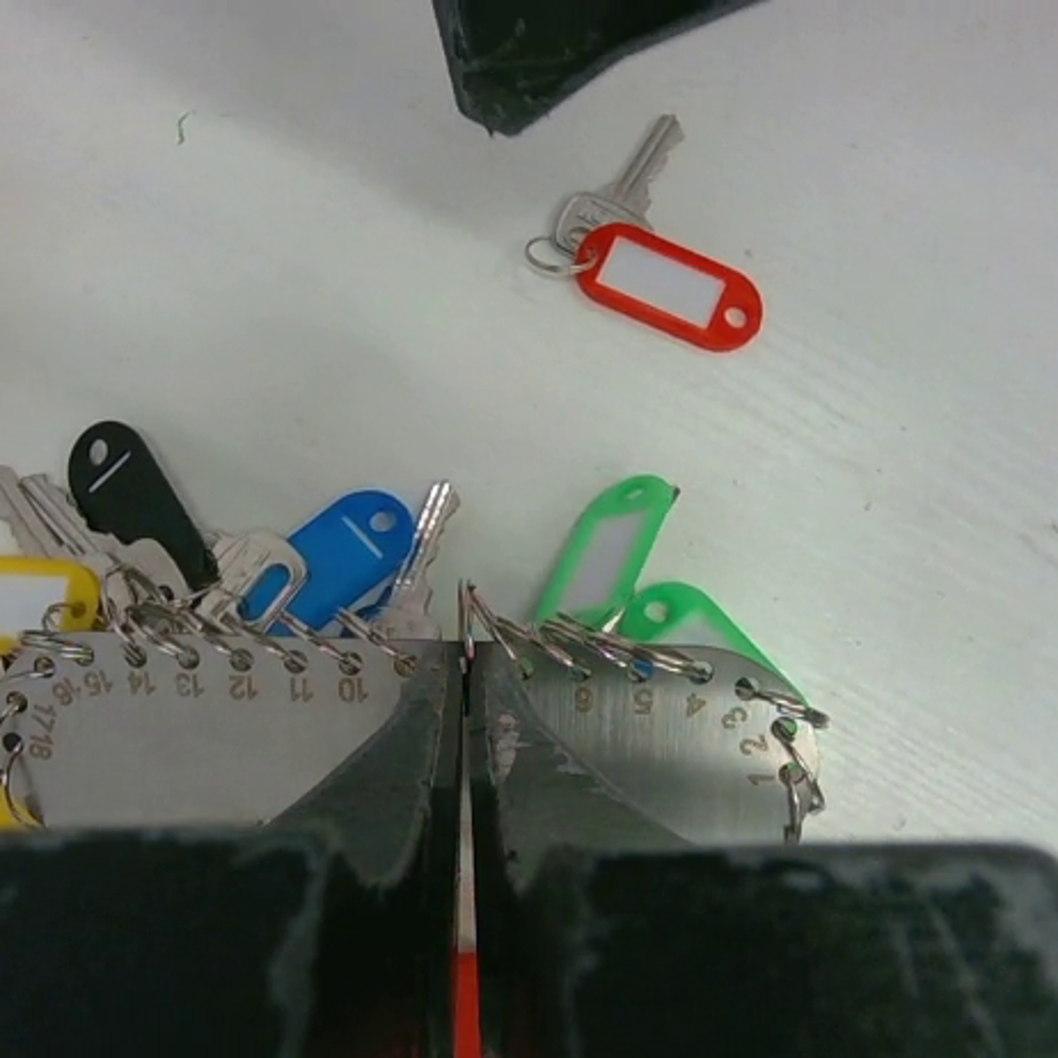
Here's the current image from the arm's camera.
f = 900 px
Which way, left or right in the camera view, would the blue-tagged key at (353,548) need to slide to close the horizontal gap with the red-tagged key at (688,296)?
right

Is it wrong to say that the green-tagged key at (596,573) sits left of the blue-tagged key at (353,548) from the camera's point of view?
yes

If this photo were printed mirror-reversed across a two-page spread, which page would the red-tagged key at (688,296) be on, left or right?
left

